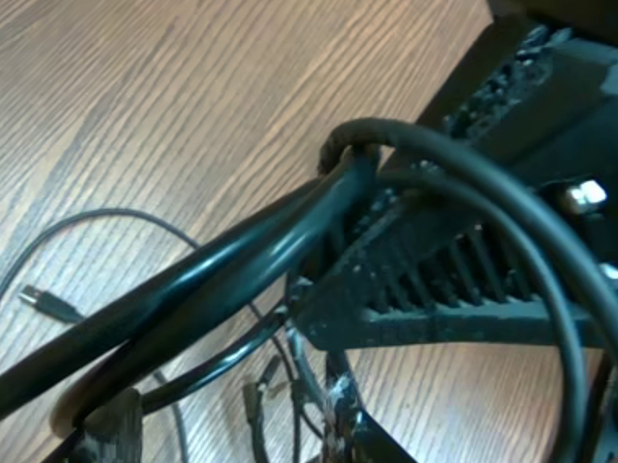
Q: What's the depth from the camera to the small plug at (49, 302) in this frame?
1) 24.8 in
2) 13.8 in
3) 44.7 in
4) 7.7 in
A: 2) 13.8 in
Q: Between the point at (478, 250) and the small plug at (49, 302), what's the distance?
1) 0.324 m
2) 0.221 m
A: 1) 0.324 m
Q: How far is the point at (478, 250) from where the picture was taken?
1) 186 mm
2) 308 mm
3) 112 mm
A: 3) 112 mm
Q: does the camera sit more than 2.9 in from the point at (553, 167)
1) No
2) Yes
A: 2) Yes
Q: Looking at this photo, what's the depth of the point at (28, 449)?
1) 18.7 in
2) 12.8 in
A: 2) 12.8 in
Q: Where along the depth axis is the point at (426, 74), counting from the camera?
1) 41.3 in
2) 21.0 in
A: 2) 21.0 in
